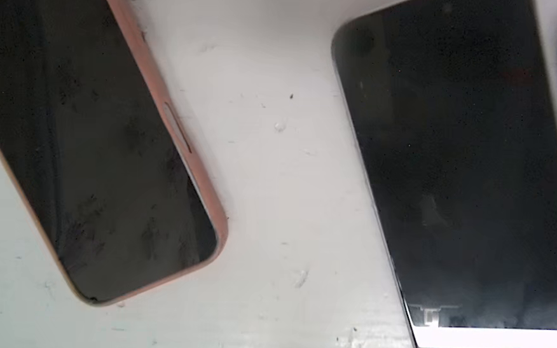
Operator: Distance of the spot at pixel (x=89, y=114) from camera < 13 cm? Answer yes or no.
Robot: no
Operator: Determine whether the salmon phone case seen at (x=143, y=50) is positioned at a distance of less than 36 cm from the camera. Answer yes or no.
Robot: yes
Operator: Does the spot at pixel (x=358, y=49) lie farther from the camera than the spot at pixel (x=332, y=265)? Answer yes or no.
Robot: no
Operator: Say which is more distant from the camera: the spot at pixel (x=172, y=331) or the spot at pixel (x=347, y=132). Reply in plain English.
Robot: The spot at pixel (x=172, y=331), by depth.
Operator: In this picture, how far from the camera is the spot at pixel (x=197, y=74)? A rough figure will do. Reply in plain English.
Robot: About 17 cm.
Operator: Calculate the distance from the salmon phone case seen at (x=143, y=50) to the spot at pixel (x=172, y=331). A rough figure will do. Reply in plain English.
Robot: 12 cm or so.
